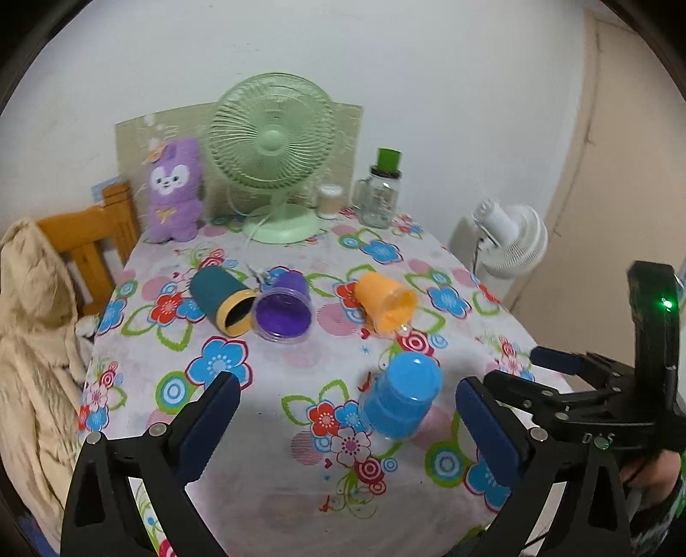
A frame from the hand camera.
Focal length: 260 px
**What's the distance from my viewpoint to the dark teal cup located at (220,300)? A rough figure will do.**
30 cm

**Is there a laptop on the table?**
No

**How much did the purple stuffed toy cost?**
Can't tell from the photo

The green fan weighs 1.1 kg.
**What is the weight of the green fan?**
1.1 kg

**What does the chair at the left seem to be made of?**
Wood

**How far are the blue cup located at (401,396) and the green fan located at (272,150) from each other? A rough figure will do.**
37 cm

